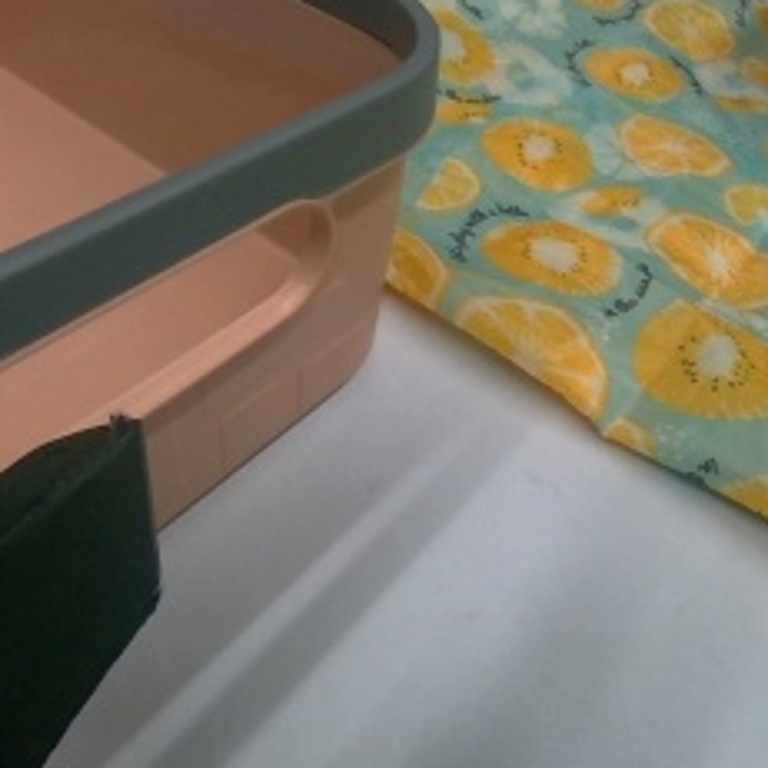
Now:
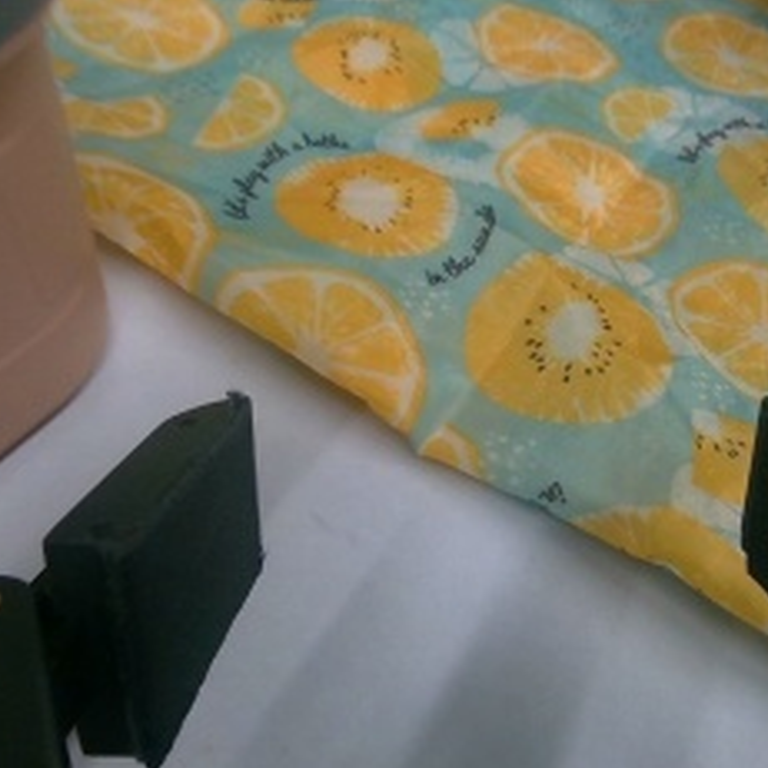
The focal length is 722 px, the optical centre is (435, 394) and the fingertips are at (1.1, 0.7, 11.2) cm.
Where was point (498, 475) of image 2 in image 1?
[665, 452]
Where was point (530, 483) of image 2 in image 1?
[691, 459]
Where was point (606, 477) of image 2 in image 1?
[750, 456]
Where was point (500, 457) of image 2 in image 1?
[668, 439]
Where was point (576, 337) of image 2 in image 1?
[720, 360]
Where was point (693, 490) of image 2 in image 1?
out of view
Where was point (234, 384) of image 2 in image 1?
[463, 379]
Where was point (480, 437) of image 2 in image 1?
[651, 425]
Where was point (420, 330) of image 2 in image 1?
[601, 348]
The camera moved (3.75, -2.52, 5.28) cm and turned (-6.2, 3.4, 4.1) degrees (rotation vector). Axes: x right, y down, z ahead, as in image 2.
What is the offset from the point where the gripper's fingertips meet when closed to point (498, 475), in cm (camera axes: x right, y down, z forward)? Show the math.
Match in image 1: (665, 452)
Lens distortion: small
Corrected for the turn = (665, 452) rotated by (6.2, -3.4, -4.1) degrees = (619, 359)
Shift in x = 619 - 498 = 121 px
Pixels from centre = 619 - 435 = 184 px
Depth = (focal length * move right - pixels from centre * move ahead) / shift = (722 * 3.75 - 184 * 5.28) / 121 = (2707.5 - 971.52) / 121 = 1735.98 / 121 = 14.3 cm
Right of the camera = (x - centre x) * depth / focal length = (498 - 435) * 14.3 / 722 = 1.2 cm
Down from the camera = (y - centre y) * depth / focal length = (475 - 394) * 14.3 / 722 = 1.6 cm
Offset = (right, down, depth) - fingertips = (1.2, 1.6, 14.3) - (1.1, 0.7, 11.2) = (0.1, 0.9, 3.1) cm
Would closing now pinch that exact spot? no
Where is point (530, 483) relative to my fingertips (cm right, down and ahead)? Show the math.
Match in image 1: (691, 459)
Lens distortion: small
Corrected for the turn = (691, 459) rotated by (6.2, -3.4, -4.1) degrees = (644, 364)
Shift in y = 364 - 483 = -119 px
Pixels from centre = 364 - 394 = -30 px
Depth = (focal length * move down - pixels from centre * move ahead) / shift = (722 * (-2.52) - (-30) * 5.28) / (-119) = (-1819.44 - (-158.4)) / (-119) = -1661.04 / (-119) = 14.0 cm
Right of the camera = (x - centre x) * depth / focal length = (530 - 435) * 14.0 / 722 = 1.8 cm
Down from the camera = (y - centre y) * depth / focal length = (483 - 394) * 14.0 / 722 = 1.7 cm
Offset = (right, down, depth) - fingertips = (1.8, 1.7, 14.0) - (1.1, 0.7, 11.2) = (0.7, 1.0, 2.8) cm
Would closing now pinch that exact spot? no
